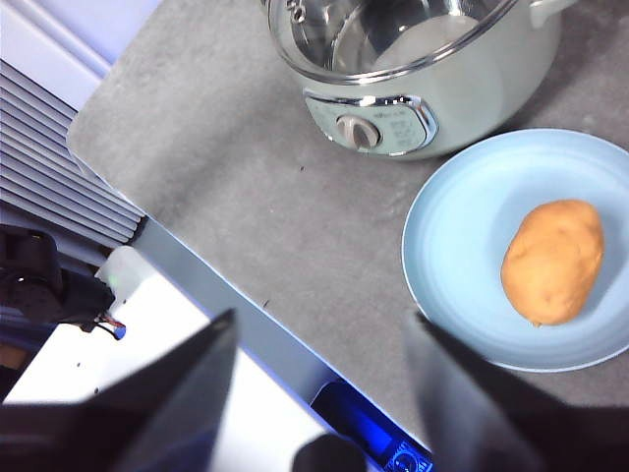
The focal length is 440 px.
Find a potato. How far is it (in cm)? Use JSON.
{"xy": [554, 260], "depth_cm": 30.5}
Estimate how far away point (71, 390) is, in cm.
52.6
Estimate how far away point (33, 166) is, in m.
1.354
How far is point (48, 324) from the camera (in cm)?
49.9
